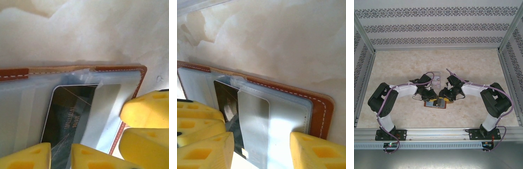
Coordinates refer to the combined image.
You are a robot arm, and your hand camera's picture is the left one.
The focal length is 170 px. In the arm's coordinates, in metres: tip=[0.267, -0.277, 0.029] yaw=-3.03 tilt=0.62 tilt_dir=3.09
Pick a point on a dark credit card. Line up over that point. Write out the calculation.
Dark credit card: pixel (69, 118)
Spot straight below the gripper: (54, 143)
Error right in the picture ≈ 0.010 m
Error up in the picture ≈ 0.014 m
Picture right, in the arm's axes = (cos(yaw), sin(yaw)) = (cos(-3.03), sin(-3.03)) = (-0.994, -0.111)
Picture up, in the arm's axes = (-sin(yaw), cos(yaw)) = (0.111, -0.994)
Move = error right × picture right + error up × picture up = 0.010 × (-0.994, -0.111) + 0.014 × (0.111, -0.994) = (-0.008, -0.015) m
Target = tip + move = (0.267, -0.277) + (-0.008, -0.015) = (0.259, -0.292) m
Distance to move = √((-0.008)² + (-0.015)²) = 0.017 m
Lined up before moving (within 0.02 m)? 0.017 < 0.02, so yes
